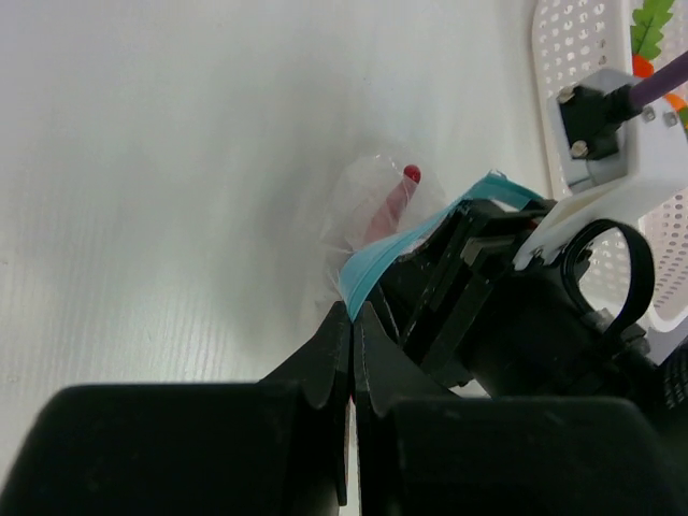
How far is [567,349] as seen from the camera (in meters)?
0.159

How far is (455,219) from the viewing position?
17.5 centimetres

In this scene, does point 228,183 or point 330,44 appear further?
point 330,44

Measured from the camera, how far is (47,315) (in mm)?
184

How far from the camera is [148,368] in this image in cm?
21.0

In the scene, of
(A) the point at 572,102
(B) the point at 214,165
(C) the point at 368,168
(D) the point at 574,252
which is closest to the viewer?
(A) the point at 572,102

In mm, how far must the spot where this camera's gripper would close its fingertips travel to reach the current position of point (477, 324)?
59

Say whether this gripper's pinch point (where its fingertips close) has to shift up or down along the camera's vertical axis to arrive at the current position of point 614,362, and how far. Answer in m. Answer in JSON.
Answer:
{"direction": "down", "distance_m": 0.019}

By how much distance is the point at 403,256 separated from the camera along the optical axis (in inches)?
8.31

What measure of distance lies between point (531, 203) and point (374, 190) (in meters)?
0.112

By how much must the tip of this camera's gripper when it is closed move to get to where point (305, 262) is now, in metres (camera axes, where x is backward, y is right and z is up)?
(-0.108, -0.028, 0.017)

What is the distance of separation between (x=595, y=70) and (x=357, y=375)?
0.340 meters

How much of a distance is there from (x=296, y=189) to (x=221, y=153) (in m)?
0.047

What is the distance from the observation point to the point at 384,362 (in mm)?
90

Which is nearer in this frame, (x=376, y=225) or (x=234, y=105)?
(x=234, y=105)

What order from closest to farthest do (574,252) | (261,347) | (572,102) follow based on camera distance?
1. (572,102)
2. (574,252)
3. (261,347)

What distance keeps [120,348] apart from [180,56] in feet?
0.479

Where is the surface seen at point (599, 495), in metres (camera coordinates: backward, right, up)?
(-0.029, 0.017, -0.016)

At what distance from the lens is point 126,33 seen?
0.191 meters

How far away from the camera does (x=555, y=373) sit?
15.7cm

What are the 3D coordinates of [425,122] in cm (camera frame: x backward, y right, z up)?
(-30.3, 5.5, 9.9)

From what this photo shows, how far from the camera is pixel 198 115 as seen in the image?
0.698ft

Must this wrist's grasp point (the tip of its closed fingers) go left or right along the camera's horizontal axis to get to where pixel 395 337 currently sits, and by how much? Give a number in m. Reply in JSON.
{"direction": "right", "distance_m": 0.022}

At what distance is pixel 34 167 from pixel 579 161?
217 millimetres

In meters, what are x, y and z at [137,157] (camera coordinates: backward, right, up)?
(-0.198, -0.101, 0.048)

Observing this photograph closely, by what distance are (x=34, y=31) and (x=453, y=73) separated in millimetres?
256

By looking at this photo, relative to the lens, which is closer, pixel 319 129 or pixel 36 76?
pixel 36 76
